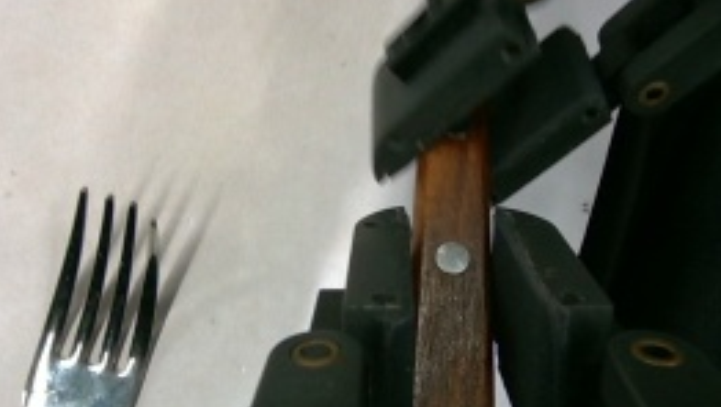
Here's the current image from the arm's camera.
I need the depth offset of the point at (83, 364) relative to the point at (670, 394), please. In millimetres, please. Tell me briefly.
Depth difference is 88 millimeters.
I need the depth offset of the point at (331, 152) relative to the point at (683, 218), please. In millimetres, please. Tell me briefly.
Depth difference is -40 millimeters.
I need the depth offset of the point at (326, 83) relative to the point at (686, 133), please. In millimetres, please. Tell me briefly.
Depth difference is -45 millimeters.
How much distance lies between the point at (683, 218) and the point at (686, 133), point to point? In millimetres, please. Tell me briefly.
My estimate is 32 millimeters.
